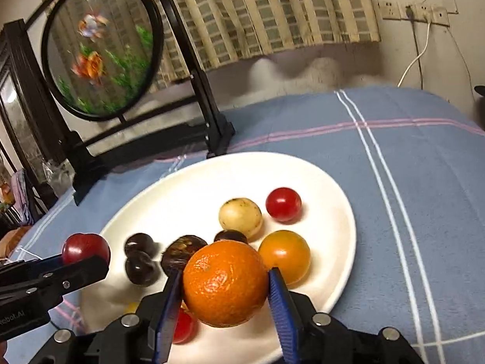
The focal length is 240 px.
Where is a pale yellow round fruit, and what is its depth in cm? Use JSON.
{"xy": [240, 216], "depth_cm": 19.4}
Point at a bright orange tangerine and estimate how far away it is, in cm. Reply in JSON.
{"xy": [226, 283], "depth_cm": 10.4}
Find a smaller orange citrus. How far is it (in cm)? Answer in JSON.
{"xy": [284, 256], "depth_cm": 14.9}
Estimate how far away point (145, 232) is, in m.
0.270
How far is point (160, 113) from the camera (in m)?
0.374
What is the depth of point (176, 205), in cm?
28.5
